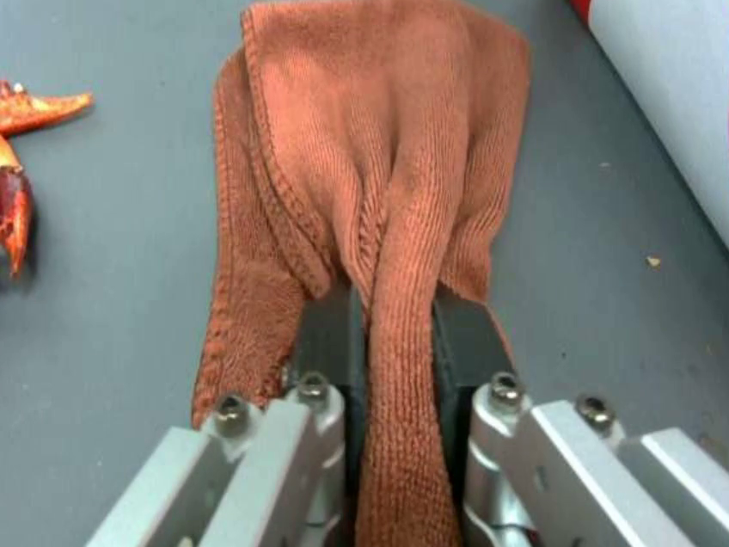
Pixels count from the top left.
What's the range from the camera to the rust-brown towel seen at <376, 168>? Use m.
Close to 0.139 metres.

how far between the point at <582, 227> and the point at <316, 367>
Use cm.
Estimated: 10.8 centimetres.

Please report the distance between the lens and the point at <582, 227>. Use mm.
Looks like 153 millimetres.

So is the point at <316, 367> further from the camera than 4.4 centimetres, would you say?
Yes

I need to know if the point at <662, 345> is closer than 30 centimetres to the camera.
Yes

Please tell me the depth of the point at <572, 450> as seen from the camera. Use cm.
Roughly 7.0 centimetres.

